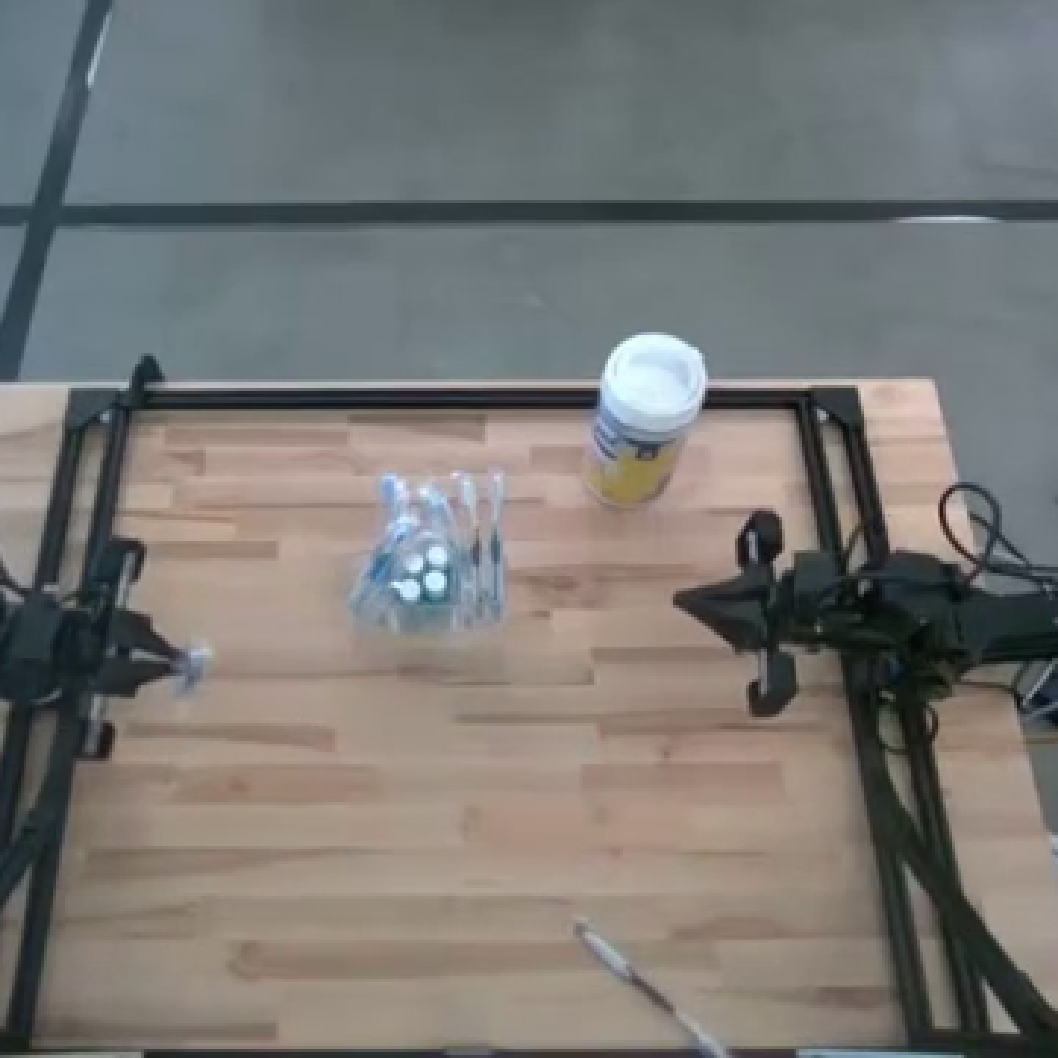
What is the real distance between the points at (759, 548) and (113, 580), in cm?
58.6
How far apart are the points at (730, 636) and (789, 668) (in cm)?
7.5
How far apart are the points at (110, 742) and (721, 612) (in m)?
0.55
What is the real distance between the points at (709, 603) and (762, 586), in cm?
5.2
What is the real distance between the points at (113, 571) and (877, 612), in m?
0.65
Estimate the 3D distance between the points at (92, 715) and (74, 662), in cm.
4.8
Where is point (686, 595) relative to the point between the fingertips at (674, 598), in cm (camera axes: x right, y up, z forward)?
1.0, 0.3, -0.5
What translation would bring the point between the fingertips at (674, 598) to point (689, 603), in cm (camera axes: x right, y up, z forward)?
1.1, -0.5, -0.9
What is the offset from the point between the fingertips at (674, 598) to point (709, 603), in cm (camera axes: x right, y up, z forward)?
2.9, -0.5, -1.1
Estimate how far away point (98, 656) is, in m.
0.77
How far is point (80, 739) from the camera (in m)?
0.74
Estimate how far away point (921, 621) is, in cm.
78.2
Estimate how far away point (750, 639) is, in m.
0.84
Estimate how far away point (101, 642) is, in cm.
76.9
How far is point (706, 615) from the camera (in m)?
0.86
